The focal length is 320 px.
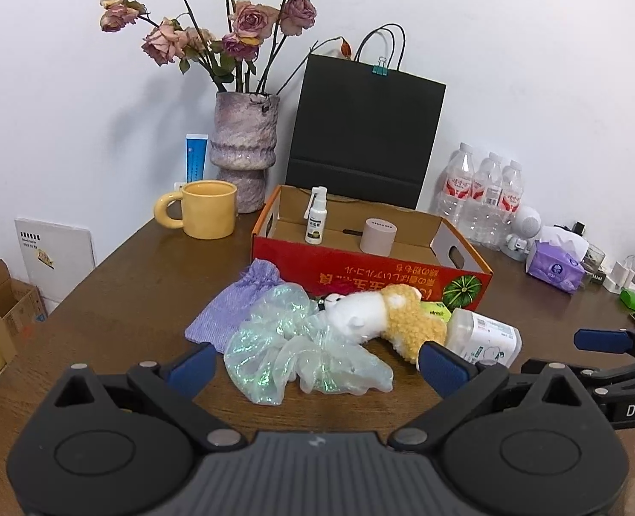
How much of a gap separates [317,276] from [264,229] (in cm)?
10.4

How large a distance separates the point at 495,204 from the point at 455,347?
484 mm

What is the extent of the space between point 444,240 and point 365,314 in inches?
12.82

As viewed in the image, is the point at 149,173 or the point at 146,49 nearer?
the point at 146,49

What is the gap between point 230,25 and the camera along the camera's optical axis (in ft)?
1.333

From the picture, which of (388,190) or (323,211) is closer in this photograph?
(323,211)

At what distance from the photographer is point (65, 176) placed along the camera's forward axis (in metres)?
0.688

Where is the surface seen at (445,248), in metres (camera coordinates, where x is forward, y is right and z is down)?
(0.559, 0.236, -0.018)

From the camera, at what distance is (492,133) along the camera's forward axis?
2.022ft

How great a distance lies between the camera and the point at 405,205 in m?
0.586

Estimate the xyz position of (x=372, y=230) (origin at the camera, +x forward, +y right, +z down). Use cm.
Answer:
(51.9, 9.1, -4.5)

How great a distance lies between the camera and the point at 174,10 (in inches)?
19.76

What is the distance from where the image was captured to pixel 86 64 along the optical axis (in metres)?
0.548

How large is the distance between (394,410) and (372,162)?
1.402 feet

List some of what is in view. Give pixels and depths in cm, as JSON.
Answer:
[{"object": "ribbed lilac fabric pouch", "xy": [240, 304], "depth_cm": 34.4}, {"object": "matte black paper bag", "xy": [363, 133], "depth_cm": 53.1}, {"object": "glossy yellow mug", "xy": [206, 210], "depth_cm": 47.7}, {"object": "dark brown wooden table", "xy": [121, 287], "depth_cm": 35.6}]

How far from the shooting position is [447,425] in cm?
6.1

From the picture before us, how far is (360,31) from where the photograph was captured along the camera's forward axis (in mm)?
536

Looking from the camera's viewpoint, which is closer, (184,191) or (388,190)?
(184,191)
